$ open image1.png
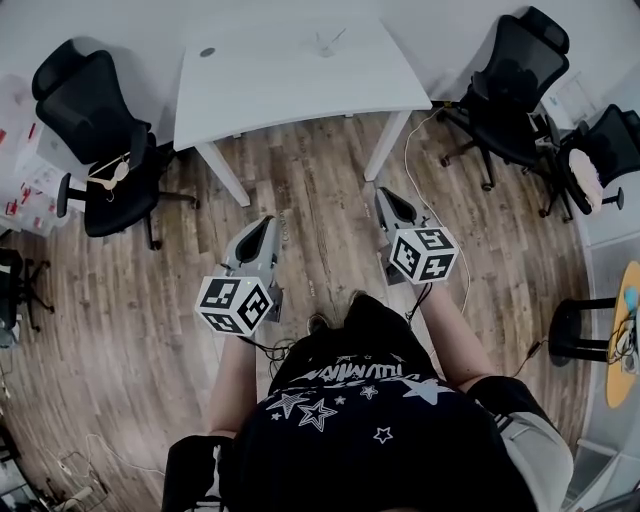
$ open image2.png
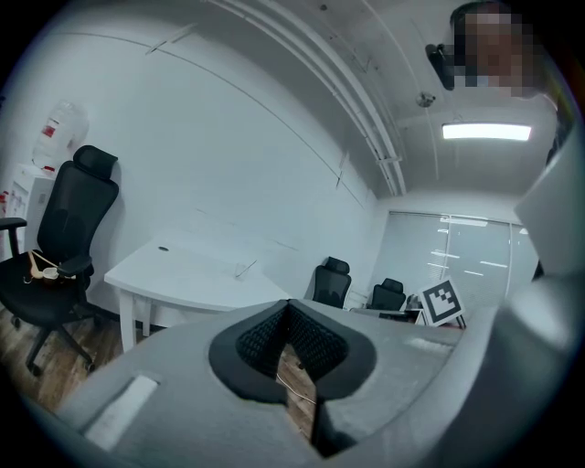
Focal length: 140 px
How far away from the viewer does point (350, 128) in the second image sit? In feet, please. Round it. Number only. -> 6
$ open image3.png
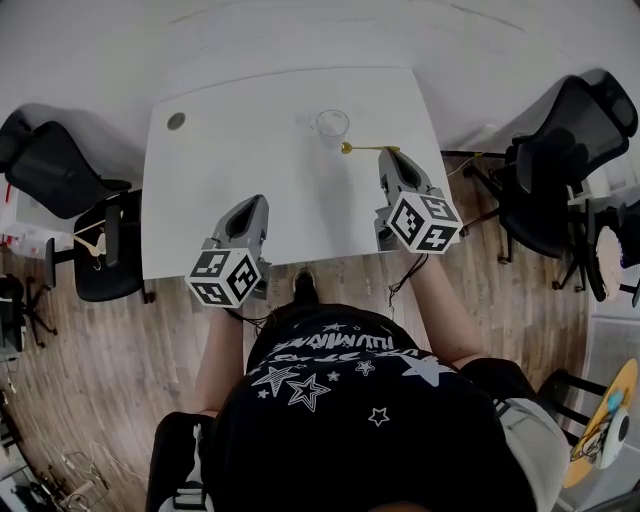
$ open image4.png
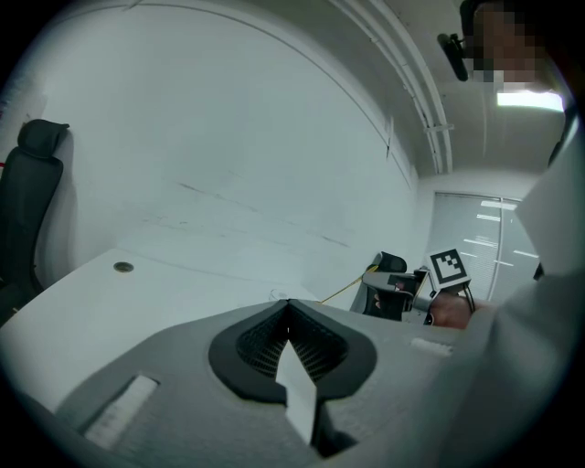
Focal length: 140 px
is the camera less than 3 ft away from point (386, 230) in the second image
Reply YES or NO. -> NO.
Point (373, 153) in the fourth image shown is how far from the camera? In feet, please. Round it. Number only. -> 3
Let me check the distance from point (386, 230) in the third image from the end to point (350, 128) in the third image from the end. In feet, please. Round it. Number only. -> 6
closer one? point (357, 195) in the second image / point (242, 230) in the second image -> point (242, 230) in the second image
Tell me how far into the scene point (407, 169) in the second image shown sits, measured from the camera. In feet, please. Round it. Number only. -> 8
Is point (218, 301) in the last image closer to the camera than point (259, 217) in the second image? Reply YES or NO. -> YES.
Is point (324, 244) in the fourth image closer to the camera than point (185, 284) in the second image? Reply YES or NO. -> NO.
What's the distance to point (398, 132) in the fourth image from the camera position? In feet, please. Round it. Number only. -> 4
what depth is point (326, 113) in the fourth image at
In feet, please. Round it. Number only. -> 2
